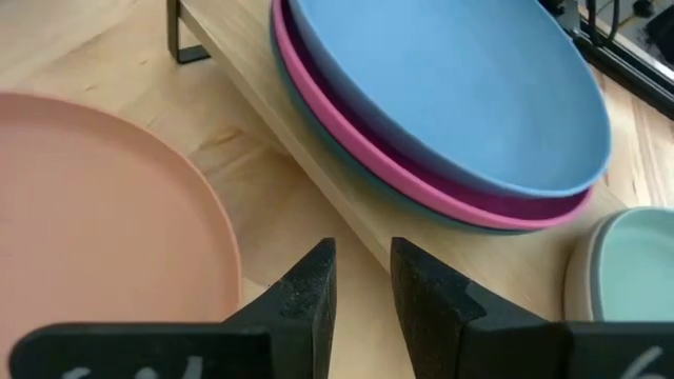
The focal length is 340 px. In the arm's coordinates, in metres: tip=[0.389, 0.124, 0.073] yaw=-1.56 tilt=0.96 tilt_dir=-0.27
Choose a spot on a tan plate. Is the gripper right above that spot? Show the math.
Tan plate: at (95, 211)
Going straight down, the gripper lands at: (295, 306)
Gap right in the picture ≈ -0.102 m
Gap up in the picture ≈ 0.034 m
Picture right, in the arm's axes = (cos(yaw), sin(yaw)) = (cos(-1.56), sin(-1.56)) = (0.011, -1.000)
Picture up, in the arm's axes = (-sin(yaw), cos(yaw)) = (1.000, 0.011)
Move = gap right × picture right + gap up × picture up = -0.102 × (0.011, -1.000) + 0.034 × (1.000, 0.011) = (0.033, 0.102) m
Goal = tip + move = (0.389, 0.124) + (0.033, 0.102) = (0.422, 0.226) m
Distance to move = √(0.033² + 0.102²) = 0.107 m
Lined up (within 0.02 m)? 0.107 ≥ 0.02, so no
